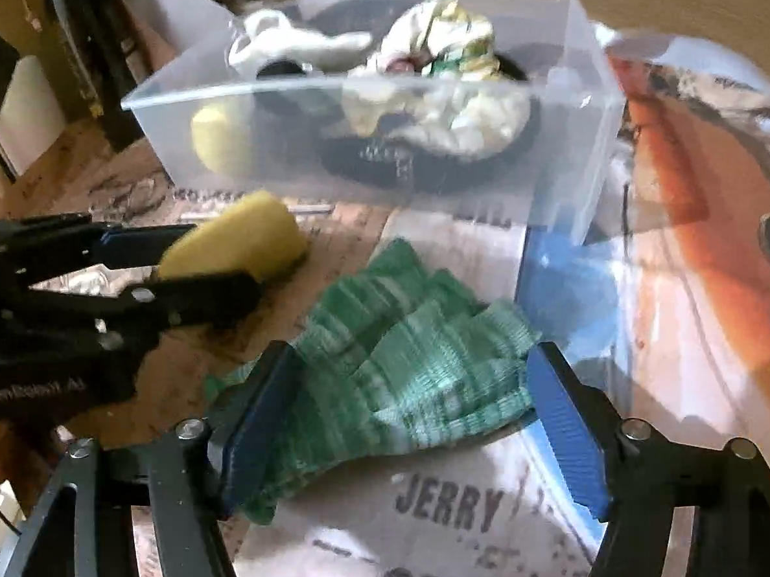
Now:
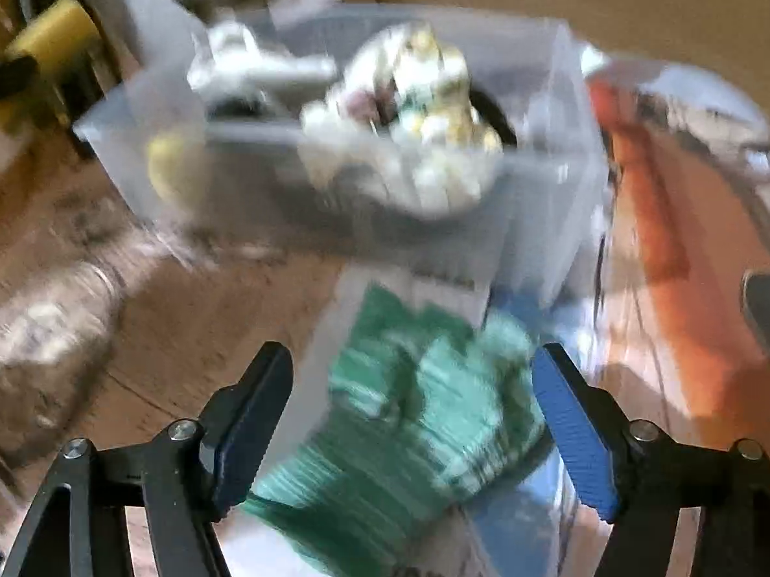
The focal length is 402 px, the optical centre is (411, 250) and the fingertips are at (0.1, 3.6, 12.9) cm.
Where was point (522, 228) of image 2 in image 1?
[550, 174]
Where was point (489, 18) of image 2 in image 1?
out of view
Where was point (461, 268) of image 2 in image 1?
[497, 212]
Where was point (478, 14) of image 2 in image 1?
out of view
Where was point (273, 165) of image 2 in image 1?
[317, 126]
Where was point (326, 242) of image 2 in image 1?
[371, 195]
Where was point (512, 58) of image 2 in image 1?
[529, 35]
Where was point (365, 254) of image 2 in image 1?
[408, 205]
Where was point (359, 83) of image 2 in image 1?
[395, 47]
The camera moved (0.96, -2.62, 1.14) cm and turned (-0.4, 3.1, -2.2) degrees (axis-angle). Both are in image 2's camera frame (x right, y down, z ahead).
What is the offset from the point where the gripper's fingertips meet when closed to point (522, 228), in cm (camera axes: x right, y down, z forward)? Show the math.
Same point in image 1: (550, 174)
Lens distortion: too large to triangulate
Depth ≈ 14.0 cm
Right of the camera = (x - centre x) · depth / focal length = (522 - 411) · 14.0 / 402 = 3.9 cm
Down from the camera = (y - centre y) · depth / focal length = (228 - 250) · 14.0 / 402 = -0.8 cm
From the fingertips = (right, down, depth) - fingertips = (3.9, -0.8, 14.0) - (0.1, 3.6, 12.9) = (3.8, -4.4, 1.1) cm
Would the fingertips close on that exact spot? no
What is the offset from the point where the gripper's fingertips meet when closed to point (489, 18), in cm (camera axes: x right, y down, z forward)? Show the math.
Same point in image 1: out of view, so can't triangulate
Depth ≈ 21.9 cm
Right of the camera ≈ 4.9 cm
Down from the camera ≈ -14.6 cm
From the fingertips = (right, down, depth) - fingertips = (4.9, -14.6, 21.9) - (0.1, 3.6, 12.9) = (4.8, -18.2, 9.0) cm
Would the fingertips close on that exact spot? no
